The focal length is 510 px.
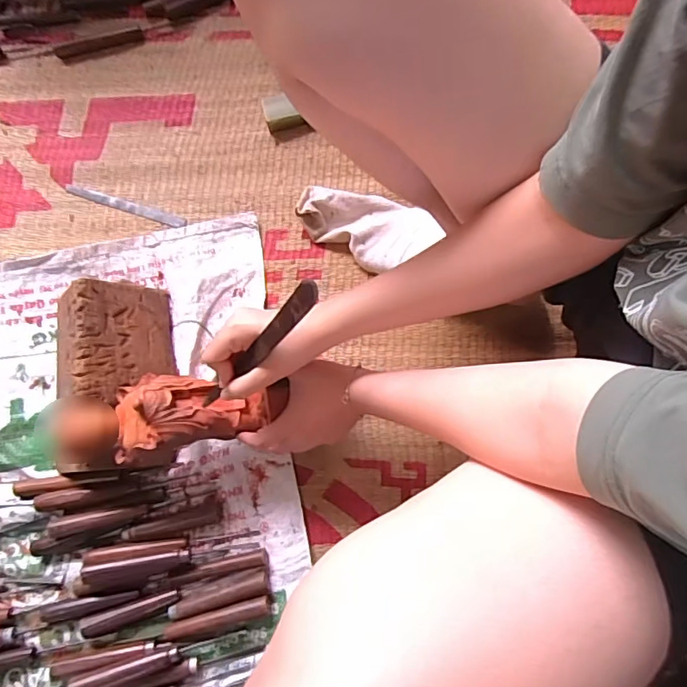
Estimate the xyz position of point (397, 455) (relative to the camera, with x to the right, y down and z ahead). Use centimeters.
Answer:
(6.1, 12.8, 58.5)

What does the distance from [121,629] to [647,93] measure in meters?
0.649

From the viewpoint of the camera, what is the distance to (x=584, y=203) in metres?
0.316

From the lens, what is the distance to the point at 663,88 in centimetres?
25.2

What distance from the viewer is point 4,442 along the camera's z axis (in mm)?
585

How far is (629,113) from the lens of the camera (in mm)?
272

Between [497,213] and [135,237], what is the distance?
44.5 cm

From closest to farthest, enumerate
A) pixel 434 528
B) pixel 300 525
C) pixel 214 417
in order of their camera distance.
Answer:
pixel 434 528, pixel 214 417, pixel 300 525

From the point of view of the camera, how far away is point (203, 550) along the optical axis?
562 millimetres

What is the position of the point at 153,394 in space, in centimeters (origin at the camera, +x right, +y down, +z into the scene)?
(-18.4, 5.0, 49.6)

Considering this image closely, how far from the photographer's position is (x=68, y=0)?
698 mm

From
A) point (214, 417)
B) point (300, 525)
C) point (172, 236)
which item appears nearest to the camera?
point (214, 417)

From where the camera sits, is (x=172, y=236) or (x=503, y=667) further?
(x=172, y=236)

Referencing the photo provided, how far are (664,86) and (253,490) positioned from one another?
509 millimetres

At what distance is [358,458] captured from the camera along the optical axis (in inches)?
23.10

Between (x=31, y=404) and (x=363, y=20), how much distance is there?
540 mm

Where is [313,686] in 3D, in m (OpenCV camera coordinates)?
(-0.014, 0.159, 0.236)

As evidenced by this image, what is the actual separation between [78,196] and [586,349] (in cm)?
62.0

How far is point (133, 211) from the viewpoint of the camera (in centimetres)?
65.6

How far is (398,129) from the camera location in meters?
0.360

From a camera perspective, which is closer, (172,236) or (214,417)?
(214,417)

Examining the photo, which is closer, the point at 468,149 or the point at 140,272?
the point at 468,149
